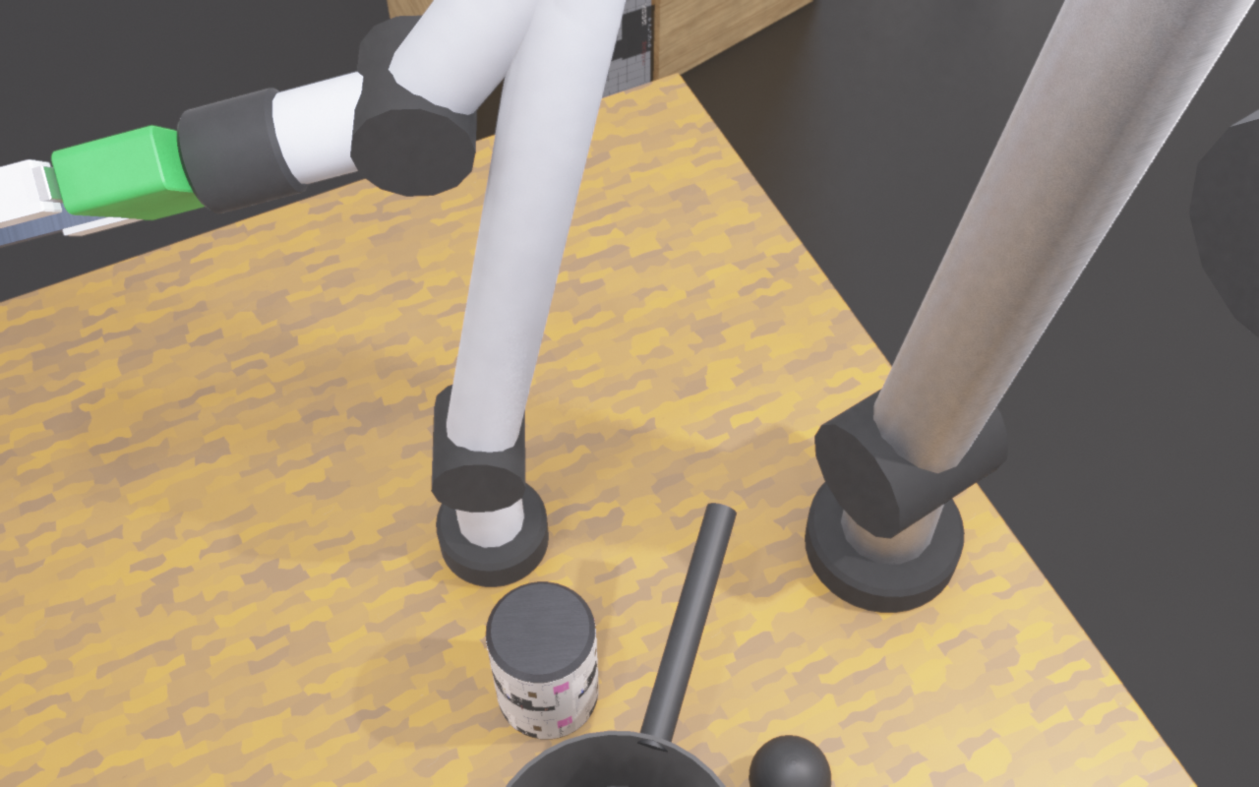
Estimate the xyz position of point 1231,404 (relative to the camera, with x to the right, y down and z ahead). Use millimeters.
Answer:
(915, 17, 2130)

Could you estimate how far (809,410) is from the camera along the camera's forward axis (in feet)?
3.838

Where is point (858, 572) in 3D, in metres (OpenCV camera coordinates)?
(0.170, 0.133, 1.045)

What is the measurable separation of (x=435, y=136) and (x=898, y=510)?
0.406 metres

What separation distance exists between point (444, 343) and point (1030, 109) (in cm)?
66.0

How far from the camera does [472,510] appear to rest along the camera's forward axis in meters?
0.990

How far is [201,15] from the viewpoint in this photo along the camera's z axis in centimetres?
263.8

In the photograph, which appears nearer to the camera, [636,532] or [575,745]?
[575,745]

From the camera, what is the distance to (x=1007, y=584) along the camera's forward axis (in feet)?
3.536

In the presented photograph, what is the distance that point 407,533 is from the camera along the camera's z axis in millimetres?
1104

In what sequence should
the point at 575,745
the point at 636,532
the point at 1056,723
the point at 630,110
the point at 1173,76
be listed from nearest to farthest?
the point at 1173,76 < the point at 575,745 < the point at 1056,723 < the point at 636,532 < the point at 630,110

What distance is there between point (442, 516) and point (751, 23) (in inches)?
68.17

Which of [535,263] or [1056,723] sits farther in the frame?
[1056,723]

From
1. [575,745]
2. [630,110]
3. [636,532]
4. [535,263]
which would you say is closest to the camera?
[535,263]

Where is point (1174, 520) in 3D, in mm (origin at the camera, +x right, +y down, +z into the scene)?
(784, 183, 2016)

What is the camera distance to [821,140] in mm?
2450

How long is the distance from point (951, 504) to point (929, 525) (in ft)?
0.242

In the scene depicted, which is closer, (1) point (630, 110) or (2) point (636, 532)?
(2) point (636, 532)

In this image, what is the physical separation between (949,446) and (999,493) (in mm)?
1195

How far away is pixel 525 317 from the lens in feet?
2.727

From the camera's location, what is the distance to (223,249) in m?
1.271

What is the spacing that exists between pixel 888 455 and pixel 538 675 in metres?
0.272

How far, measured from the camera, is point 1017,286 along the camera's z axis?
738 millimetres
